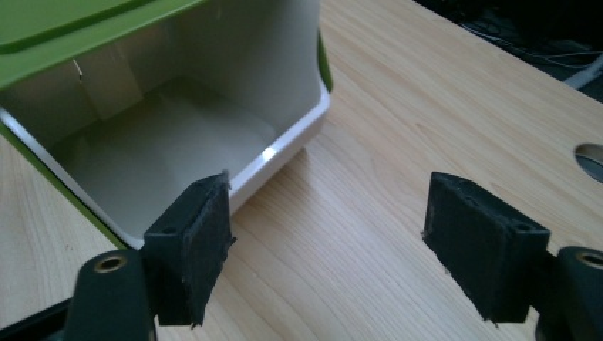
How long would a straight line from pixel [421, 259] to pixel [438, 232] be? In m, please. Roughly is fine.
0.11 m
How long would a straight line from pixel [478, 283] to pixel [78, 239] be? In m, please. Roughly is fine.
0.21 m
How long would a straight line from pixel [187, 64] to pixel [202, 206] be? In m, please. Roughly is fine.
0.23 m
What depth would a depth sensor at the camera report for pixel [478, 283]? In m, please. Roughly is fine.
0.08 m
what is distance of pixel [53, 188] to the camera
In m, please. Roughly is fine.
0.21 m
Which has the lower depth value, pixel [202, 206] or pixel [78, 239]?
pixel [202, 206]
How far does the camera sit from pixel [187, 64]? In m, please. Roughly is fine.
0.27 m
